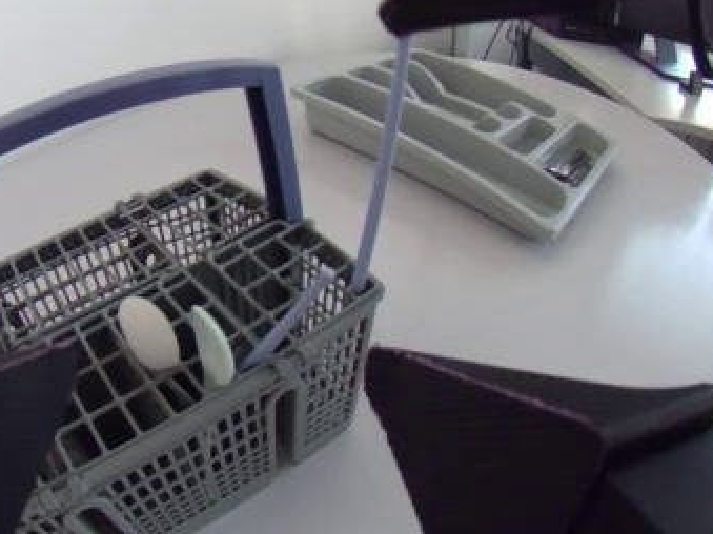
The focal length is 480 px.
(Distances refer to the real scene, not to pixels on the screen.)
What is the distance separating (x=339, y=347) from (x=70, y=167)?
0.481 meters

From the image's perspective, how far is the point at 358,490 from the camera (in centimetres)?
26.0

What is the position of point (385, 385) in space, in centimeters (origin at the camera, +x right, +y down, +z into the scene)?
(0.7, 2.5, 10.1)

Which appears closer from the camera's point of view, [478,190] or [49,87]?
[478,190]

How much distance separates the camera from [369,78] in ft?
2.100

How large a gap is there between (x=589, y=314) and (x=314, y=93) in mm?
414

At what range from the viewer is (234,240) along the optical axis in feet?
0.756

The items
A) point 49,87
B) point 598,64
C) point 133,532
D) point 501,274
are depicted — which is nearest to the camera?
point 133,532

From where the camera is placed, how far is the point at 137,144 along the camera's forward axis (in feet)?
1.826

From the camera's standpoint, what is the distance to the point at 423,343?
0.348 meters

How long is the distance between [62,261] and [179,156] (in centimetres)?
35.3

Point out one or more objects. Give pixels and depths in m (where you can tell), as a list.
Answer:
- basket (198,429): 0.168 m
- blue utensil (390,148)

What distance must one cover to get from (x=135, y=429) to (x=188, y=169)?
411 mm

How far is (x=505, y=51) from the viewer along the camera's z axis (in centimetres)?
136.3

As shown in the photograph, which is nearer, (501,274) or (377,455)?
(377,455)

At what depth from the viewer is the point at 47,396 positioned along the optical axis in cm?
7.8

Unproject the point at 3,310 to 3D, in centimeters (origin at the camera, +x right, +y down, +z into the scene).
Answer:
(-16.6, 2.4, 18.2)

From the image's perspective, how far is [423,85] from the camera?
0.665 metres
